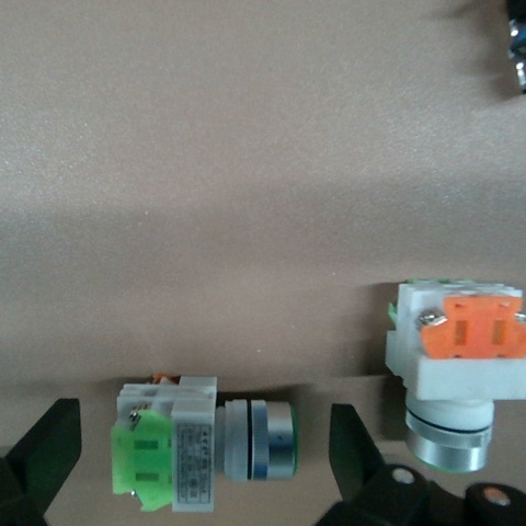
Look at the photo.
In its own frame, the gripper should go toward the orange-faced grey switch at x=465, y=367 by 8.3 cm to the right and 3.4 cm up.
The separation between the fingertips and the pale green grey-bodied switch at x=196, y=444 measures 2.8 cm.
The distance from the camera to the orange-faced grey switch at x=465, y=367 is 13.2 cm.
